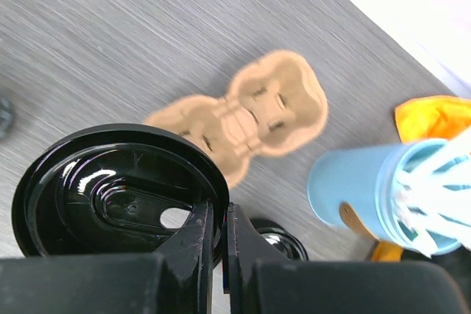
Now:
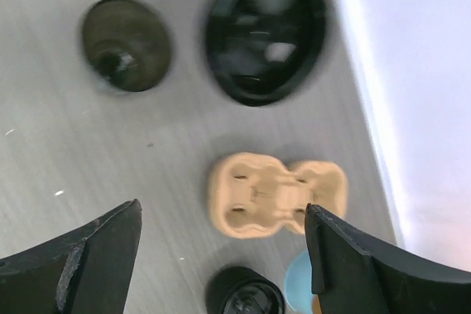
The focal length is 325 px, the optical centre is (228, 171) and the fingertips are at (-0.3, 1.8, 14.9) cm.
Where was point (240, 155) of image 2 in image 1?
[150, 118]
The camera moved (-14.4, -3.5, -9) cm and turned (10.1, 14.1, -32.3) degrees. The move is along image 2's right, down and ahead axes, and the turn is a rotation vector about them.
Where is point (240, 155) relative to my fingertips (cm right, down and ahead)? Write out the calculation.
In image 1: (150, 118)
Lens distortion: small
Corrected for the turn = (150, 118) rotated by (-10.1, -14.1, 32.3) degrees = (94, 113)
Disparity in x = 94 - 240 = -146 px
Pixels from centre = 94 - 228 = -134 px
Depth = (focal length * move right - pixels from centre * move ahead) / disparity = (325 * (-14.4) - (-134) * (-9)) / (-146) = (-4680 - 1206) / (-146) = -5886 / (-146) = 40.3 cm
Right of the camera = (x - centre x) * depth / focal length = (240 - 228) * 40.3 / 325 = 1.5 cm
Down from the camera = (y - centre y) * depth / focal length = (155 - 171) * 40.3 / 325 = -2.0 cm
Offset = (right, down, depth) - fingertips = (1.5, -2.0, 40.3) - (-0.3, 1.8, 14.9) = (1.8, -3.8, 25.4) cm
Between the fingers? no
